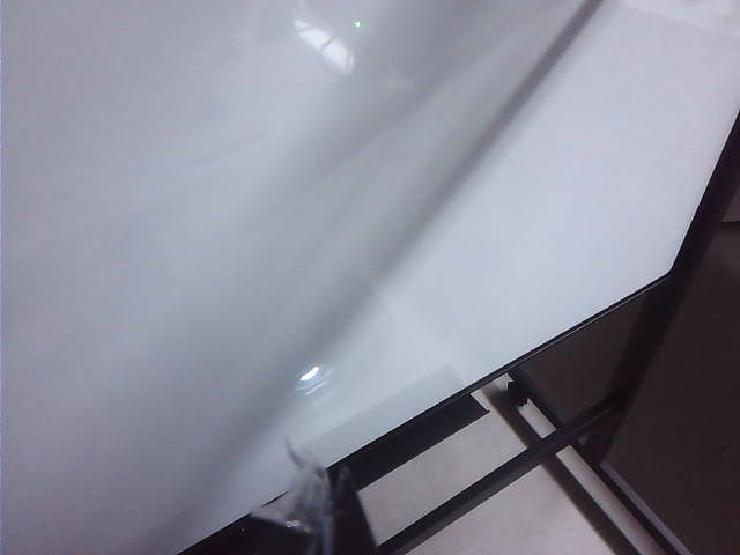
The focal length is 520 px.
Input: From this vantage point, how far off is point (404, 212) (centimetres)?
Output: 37
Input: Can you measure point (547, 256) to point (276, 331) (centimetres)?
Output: 27
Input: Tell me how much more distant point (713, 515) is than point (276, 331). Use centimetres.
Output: 73
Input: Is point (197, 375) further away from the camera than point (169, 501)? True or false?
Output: False
